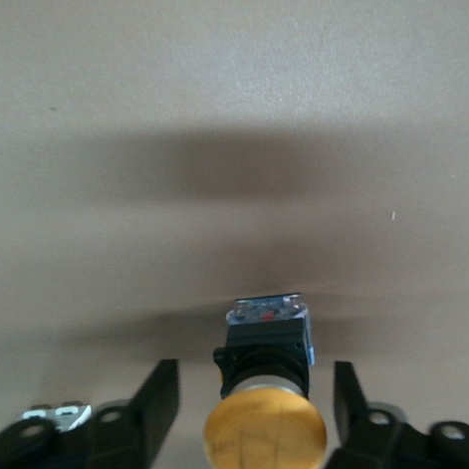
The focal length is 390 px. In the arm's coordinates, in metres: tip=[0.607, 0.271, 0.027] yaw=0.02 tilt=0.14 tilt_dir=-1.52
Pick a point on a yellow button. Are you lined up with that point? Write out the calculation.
Yellow button: pixel (266, 433)
Spot straight below the gripper: (258, 380)
Error right in the picture ≈ 0.005 m
Error up in the picture ≈ 0.015 m (as if seen from straight overhead; perspective puts the point's pixel below the landing spot)
Picture right, in the arm's axes = (cos(yaw), sin(yaw)) = (cos(0.02), sin(0.02)) = (1.000, 0.020)
Picture up, in the arm's axes = (-sin(yaw), cos(yaw)) = (-0.020, 1.000)
Move = error right * picture right + error up * picture up = 0.005 * (1.000, 0.020) + 0.015 * (-0.020, 1.000) = (0.005, 0.015) m
Target = tip + move = (0.607, 0.271) + (0.005, 0.015) = (0.612, 0.286) m
Distance to move = sqrt(0.005^2 + 0.015^2) = 0.016 m
Lined up (within 0.02 m)? 0.016 < 0.02, so yes
